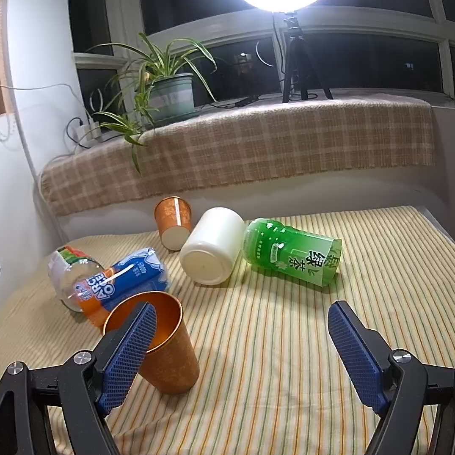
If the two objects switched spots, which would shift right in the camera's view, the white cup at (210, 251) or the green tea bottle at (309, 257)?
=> The white cup.
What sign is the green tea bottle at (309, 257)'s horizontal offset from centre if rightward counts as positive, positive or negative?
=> Positive.
